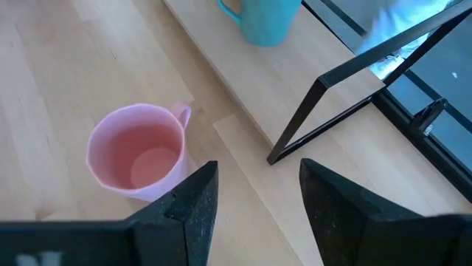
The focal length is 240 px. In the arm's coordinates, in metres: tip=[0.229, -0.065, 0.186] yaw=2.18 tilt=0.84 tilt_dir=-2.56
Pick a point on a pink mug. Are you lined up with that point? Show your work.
Pink mug: pixel (136, 162)
Going straight down, the gripper lands at: (241, 228)
Error right in the image ≈ -0.134 m
Error up in the image ≈ 0.077 m
Image right, in the arm's axes = (cos(yaw), sin(yaw)) = (cos(2.18), sin(2.18)) = (-0.572, 0.820)
Image up, in the arm's axes = (-sin(yaw), cos(yaw)) = (-0.820, -0.572)
Move = error right × image right + error up × image up = -0.134 × (-0.572, 0.820) + 0.077 × (-0.820, -0.572) = (0.014, -0.154) m
New position = tip + move = (0.229, -0.065) + (0.014, -0.154) = (0.243, -0.219) m
Length of the move = √(0.014² + (-0.154)²) = 0.155 m
Lined up (within 0.02 m)? 0.155 ≥ 0.02, so no
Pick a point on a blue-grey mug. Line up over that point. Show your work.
Blue-grey mug: pixel (264, 18)
Going straight down, the gripper lands at: (241, 228)
Error right in the image ≈ 0.027 m
Error up in the image ≈ 0.248 m
Image right, in the arm's axes = (cos(yaw), sin(yaw)) = (cos(2.18), sin(2.18)) = (-0.572, 0.820)
Image up, in the arm's axes = (-sin(yaw), cos(yaw)) = (-0.820, -0.572)
Move = error right × image right + error up × image up = 0.027 × (-0.572, 0.820) + 0.248 × (-0.820, -0.572) = (-0.219, -0.120) m
New position = tip + move = (0.229, -0.065) + (-0.219, -0.120) = (0.010, -0.185) m
Length of the move = √((-0.219)² + (-0.120)²) = 0.250 m
Lined up already (within 0.02 m)? 0.250 ≥ 0.02, so no
